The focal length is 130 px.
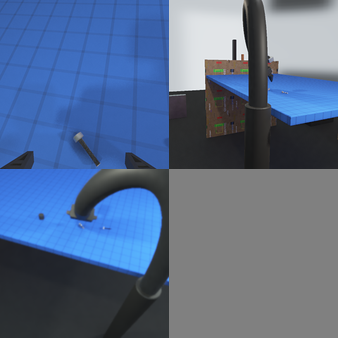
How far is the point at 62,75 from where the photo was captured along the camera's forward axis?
0.627ft

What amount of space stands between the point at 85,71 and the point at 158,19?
154 millimetres

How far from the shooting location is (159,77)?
7.13 inches

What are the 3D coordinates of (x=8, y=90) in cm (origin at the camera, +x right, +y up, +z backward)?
(-11.0, -0.8, -18.6)

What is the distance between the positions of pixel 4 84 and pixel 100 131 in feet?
0.501

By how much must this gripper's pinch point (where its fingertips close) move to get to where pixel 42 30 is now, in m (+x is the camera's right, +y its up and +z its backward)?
(-0.072, 0.148, -0.143)

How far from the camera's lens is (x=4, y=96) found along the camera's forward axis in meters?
0.182

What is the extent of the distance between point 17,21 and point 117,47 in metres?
0.199

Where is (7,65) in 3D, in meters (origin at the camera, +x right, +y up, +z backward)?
(-0.125, 0.031, -0.206)

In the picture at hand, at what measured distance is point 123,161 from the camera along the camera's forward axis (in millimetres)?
141

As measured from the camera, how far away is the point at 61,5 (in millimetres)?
264

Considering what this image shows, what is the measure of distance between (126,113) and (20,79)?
0.154 m

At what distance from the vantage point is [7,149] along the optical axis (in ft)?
0.497

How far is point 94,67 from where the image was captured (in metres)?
0.194

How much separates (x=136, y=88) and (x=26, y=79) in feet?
0.507

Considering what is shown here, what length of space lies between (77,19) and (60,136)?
0.199 meters

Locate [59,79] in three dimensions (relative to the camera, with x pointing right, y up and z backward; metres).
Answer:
(-0.036, 0.007, -0.189)

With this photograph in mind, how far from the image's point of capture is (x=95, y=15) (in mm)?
244

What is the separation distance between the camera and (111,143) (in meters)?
0.149
